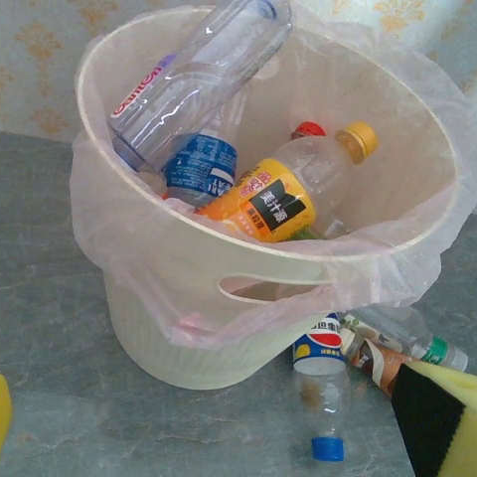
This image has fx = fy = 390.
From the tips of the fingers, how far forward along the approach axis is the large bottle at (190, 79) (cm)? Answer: Roughly 25.7cm.
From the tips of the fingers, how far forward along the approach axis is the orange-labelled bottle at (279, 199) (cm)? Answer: Roughly 19.5cm.
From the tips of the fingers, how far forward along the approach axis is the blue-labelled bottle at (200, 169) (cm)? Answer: Roughly 24.5cm.
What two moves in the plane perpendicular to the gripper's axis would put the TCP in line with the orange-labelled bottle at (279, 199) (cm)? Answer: The in-plane displacement from the gripper axis to the orange-labelled bottle at (279, 199) amounts to 5.6cm to the right and 2.4cm down.
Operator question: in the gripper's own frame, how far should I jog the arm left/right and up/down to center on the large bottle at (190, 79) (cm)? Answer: In the tool frame, pointing the fingers straight at the large bottle at (190, 79) calls for a shift of 0.9cm to the left and 5.2cm up.
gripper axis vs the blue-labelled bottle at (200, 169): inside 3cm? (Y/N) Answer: Y
